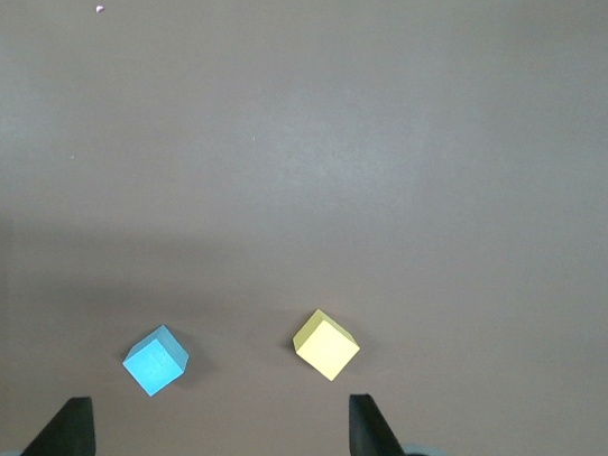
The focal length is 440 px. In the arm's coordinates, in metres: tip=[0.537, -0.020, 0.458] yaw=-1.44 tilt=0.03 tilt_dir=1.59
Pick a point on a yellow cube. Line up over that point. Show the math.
Yellow cube: at (324, 344)
Spot straight below the gripper: (250, 248)
Offset right in the image ≈ 0.098 m
Offset up in the image ≈ -0.122 m
Image right, in the arm's axes = (cos(yaw), sin(yaw)) = (cos(-1.44), sin(-1.44)) = (0.130, -0.991)
Image up, in the arm's axes = (-sin(yaw), cos(yaw)) = (0.991, 0.130)
Move = offset right × image right + offset up × image up = 0.098 × (0.130, -0.991) + (-0.122) × (0.991, 0.130) = (-0.108, -0.113) m
Target = tip + move = (0.537, -0.020) + (-0.108, -0.113) = (0.429, -0.133) m
Length of the move = √((-0.108)² + (-0.113)²) = 0.156 m
Lined up to begin with (within 0.02 m)? 0.156 ≥ 0.02, so no
